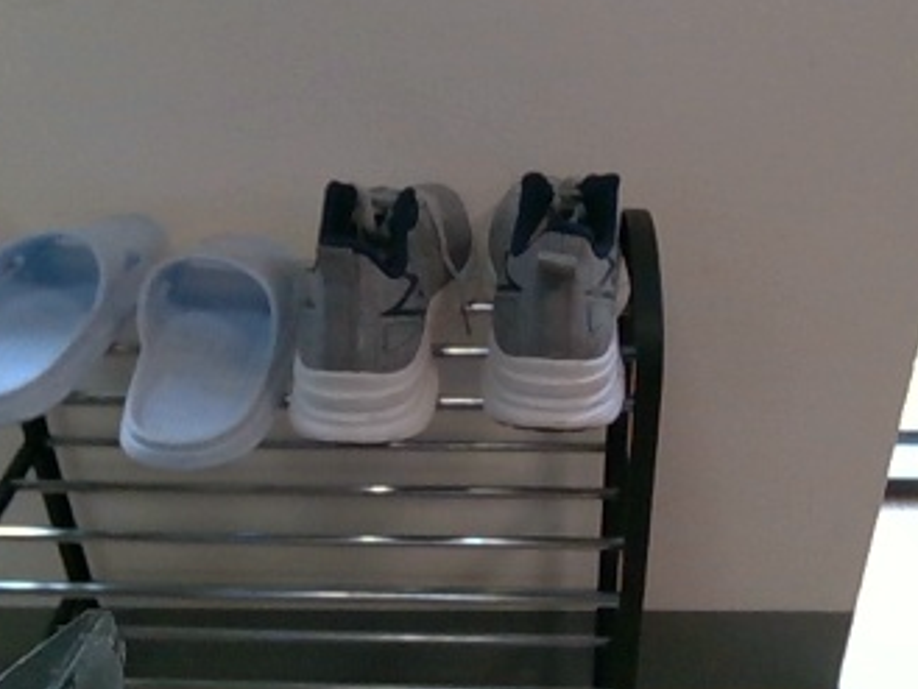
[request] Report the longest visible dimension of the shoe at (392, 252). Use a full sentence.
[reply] The longest measurement of the shoe at (392, 252) is around 0.147 m.
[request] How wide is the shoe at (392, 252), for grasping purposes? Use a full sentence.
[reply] A grasp on the shoe at (392, 252) requires a jaw opening of about 0.068 m.
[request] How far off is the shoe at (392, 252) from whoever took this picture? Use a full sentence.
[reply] The shoe at (392, 252) is at a depth of 0.605 m.
